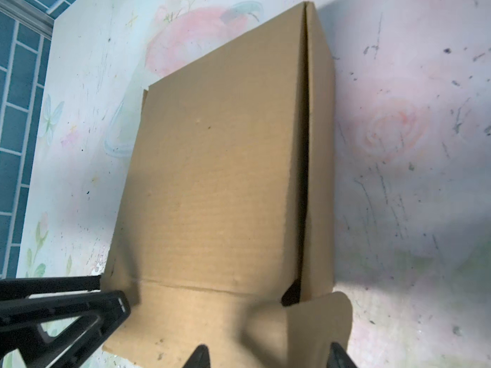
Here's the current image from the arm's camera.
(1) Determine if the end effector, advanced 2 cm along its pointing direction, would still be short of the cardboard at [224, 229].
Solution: yes
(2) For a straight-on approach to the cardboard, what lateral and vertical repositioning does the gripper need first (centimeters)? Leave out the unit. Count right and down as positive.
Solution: [-1.9, -2.9]
